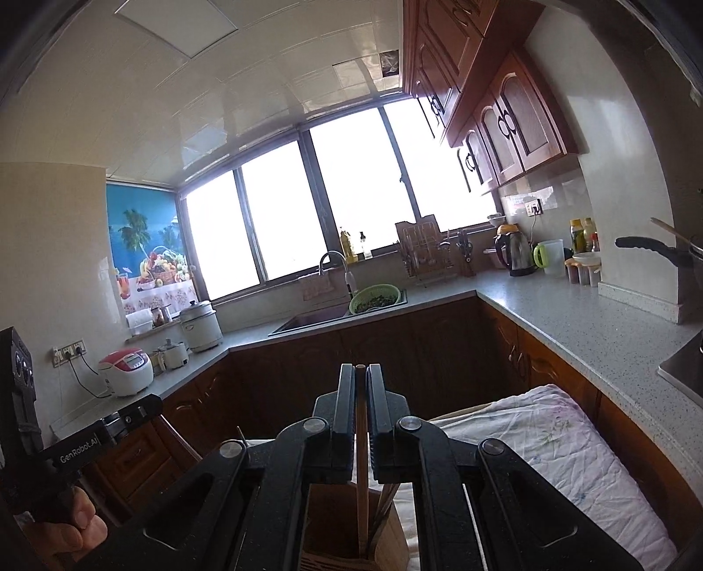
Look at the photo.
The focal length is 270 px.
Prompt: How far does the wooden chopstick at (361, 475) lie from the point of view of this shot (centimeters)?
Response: 10.3 centimeters

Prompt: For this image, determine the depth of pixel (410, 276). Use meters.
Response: 1.628 meters

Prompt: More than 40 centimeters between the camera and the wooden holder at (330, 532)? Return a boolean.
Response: false

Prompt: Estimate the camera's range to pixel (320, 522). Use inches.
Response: 7.7 inches

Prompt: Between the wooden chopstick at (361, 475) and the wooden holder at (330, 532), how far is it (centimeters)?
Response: 17.2 centimeters

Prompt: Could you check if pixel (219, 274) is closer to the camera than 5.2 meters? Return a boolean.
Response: true

